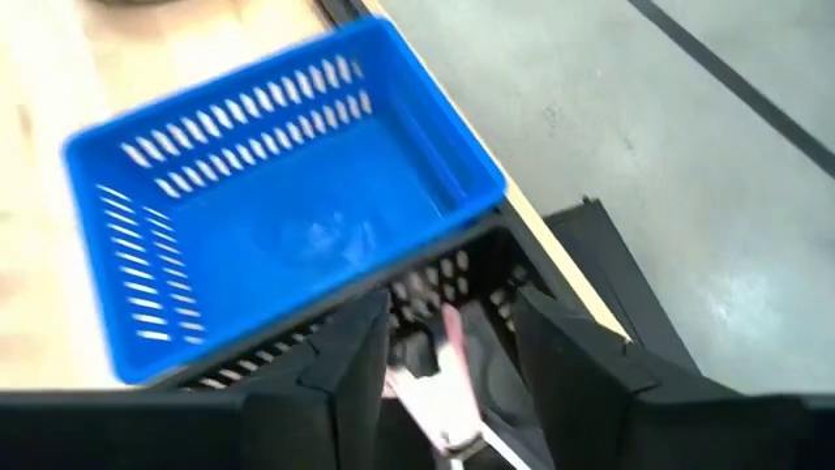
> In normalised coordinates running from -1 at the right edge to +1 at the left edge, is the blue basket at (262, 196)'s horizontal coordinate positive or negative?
Positive
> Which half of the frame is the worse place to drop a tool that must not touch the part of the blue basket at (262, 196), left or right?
Left
